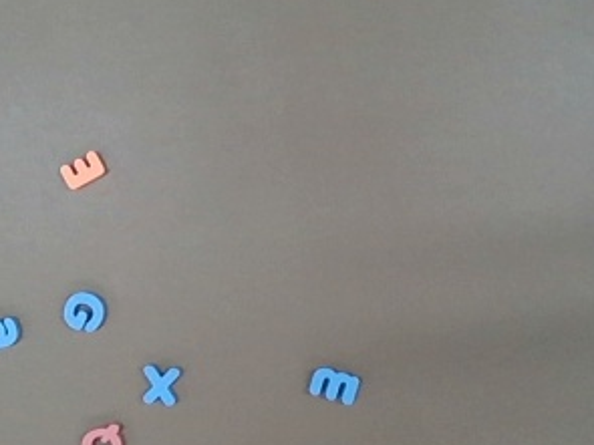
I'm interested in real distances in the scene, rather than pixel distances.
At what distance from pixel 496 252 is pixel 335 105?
17.6 centimetres

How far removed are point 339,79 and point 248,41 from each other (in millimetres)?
78

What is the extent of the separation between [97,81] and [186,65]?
0.072 meters

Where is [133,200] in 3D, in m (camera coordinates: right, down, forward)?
(-0.131, -0.018, 0.622)

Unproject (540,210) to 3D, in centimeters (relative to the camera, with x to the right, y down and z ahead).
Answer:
(19.5, -0.9, 64.0)

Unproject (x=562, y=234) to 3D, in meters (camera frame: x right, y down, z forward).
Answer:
(0.213, 0.010, 0.642)

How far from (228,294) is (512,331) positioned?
23.3cm

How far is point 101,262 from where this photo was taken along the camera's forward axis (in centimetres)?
62.3

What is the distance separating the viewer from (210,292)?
0.629m

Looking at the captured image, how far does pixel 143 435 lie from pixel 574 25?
47.8cm

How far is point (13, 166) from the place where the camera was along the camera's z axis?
61.6 centimetres

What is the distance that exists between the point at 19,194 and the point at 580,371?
1.572 feet

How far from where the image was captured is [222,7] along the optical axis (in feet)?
2.031

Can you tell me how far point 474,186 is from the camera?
63.6 centimetres

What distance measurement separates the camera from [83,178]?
24.17 inches

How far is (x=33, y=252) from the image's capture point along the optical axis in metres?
0.620

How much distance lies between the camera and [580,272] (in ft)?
2.113

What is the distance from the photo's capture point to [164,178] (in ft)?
2.043
